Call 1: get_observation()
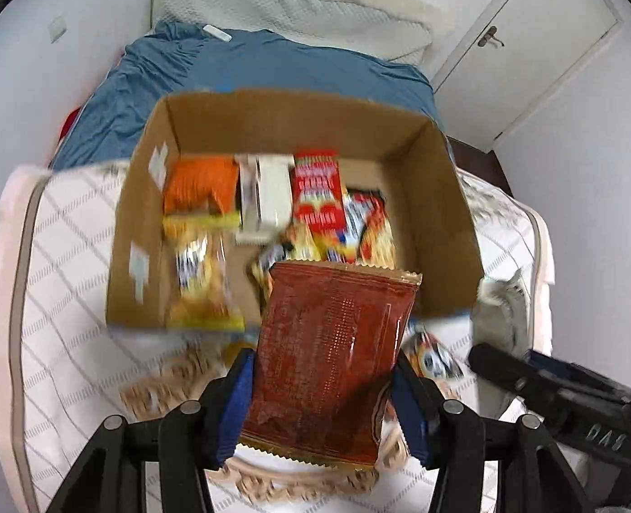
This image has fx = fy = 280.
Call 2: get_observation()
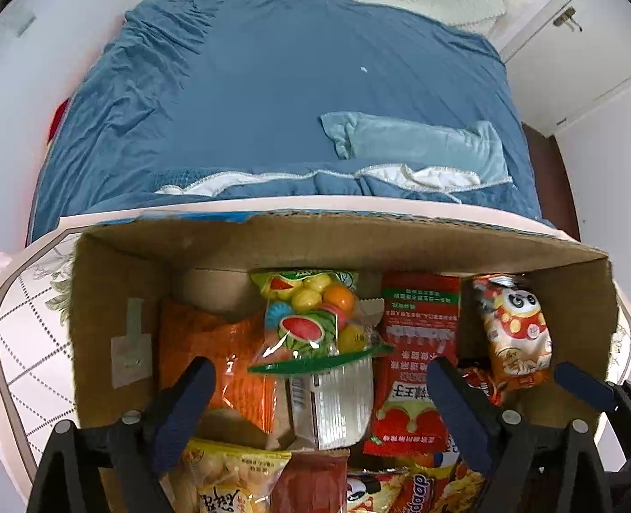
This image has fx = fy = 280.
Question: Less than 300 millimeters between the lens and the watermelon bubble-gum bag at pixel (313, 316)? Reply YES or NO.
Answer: YES

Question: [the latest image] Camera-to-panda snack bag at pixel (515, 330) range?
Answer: The distance from the camera to the panda snack bag at pixel (515, 330) is 171 millimeters.

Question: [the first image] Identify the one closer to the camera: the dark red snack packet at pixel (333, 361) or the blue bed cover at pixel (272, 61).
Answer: Comparing the dark red snack packet at pixel (333, 361) and the blue bed cover at pixel (272, 61), the smaller distance from the camera belongs to the dark red snack packet.

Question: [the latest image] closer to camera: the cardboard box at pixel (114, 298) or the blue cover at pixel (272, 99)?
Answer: When the cardboard box at pixel (114, 298) and the blue cover at pixel (272, 99) are compared by distance to the camera, the closer is the cardboard box.

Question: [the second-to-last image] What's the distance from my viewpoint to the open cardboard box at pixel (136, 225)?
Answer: Relative to the camera, the open cardboard box at pixel (136, 225) sits at a depth of 226 millimeters.

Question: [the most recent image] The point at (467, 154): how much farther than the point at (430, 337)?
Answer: Compared with the point at (430, 337), the point at (467, 154) is farther from the lens by 359 millimeters.

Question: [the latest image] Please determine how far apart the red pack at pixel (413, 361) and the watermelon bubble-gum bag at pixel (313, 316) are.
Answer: A string stretched from the red pack at pixel (413, 361) to the watermelon bubble-gum bag at pixel (313, 316) would measure 87 millimeters.

